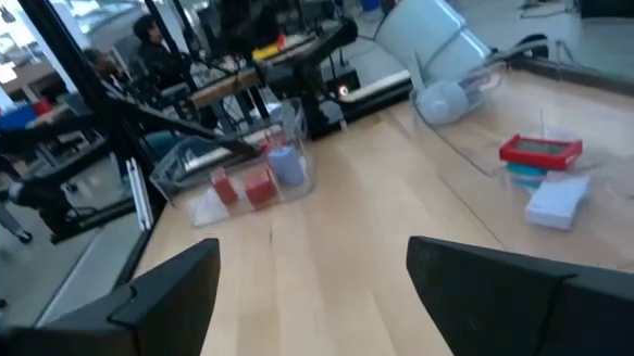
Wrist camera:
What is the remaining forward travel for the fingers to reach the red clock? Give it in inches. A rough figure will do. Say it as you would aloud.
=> ten inches
